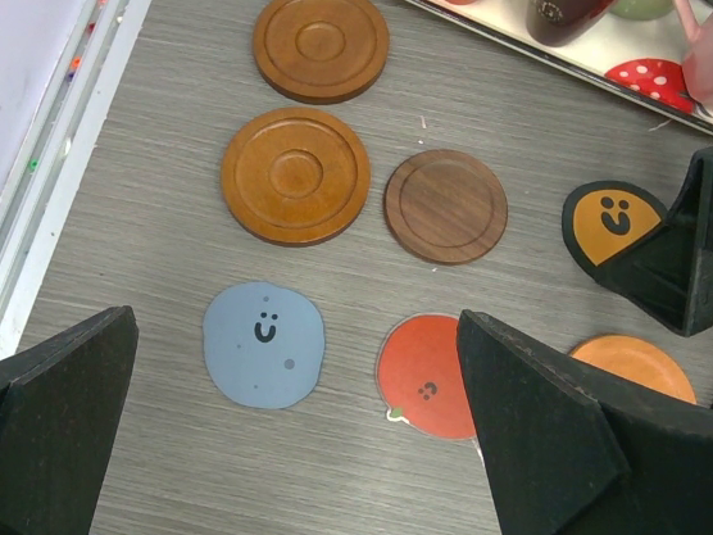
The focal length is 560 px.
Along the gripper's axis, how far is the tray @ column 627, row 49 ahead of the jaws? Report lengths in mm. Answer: Approximately 330 millimetres
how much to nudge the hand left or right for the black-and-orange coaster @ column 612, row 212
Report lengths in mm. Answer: Right: 229 millimetres
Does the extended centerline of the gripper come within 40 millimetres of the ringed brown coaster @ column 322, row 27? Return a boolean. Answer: False
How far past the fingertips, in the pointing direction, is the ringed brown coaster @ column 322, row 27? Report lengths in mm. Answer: Approximately 346 millimetres
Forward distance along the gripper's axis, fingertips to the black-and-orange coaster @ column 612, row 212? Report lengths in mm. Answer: Approximately 199 millimetres
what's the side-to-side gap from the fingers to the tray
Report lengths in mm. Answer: Right: 266 millimetres
